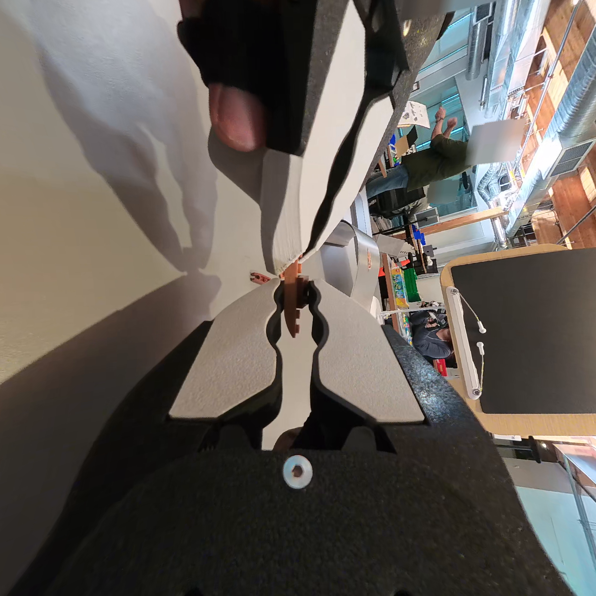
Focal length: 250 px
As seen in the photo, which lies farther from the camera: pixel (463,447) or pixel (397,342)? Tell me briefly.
Pixel (397,342).

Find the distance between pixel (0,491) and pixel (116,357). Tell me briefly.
5.1 cm or so.

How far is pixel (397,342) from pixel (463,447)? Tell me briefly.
I'd say 3.6 cm.

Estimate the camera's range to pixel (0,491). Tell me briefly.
The depth is 8.0 cm.

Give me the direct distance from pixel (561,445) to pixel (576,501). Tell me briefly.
My estimate is 110.6 cm.

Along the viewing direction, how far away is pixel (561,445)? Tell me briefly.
Estimated at 434.8 cm.

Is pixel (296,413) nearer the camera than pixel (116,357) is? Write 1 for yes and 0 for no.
0

